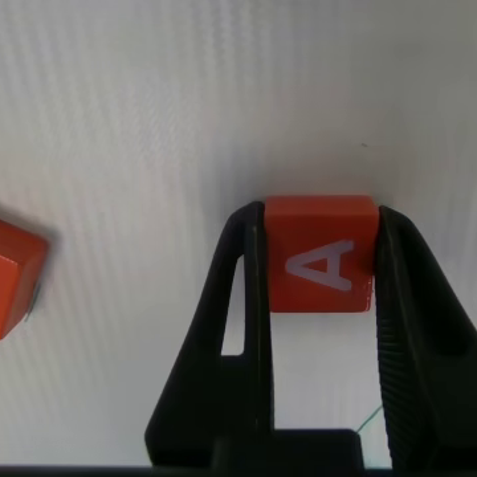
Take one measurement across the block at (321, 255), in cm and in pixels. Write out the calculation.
Physical size ~ 3.2 cm
Opposite edges: (321, 196), (321, 312)
Size in pixels = 312 - 196 = 116 px
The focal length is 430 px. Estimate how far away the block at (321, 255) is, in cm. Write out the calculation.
Distance from the camera = focal length * physical size / size in pixels = 430 * 3.2 / 116 = 11.9 cm
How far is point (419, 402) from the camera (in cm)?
7.2
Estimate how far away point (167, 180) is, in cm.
12.0
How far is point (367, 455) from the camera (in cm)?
16.3
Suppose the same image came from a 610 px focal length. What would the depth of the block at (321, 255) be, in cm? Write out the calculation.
Distance from the camera = focal length * physical size / size in pixels = 610 * 3.2 / 116 = 16.8 cm
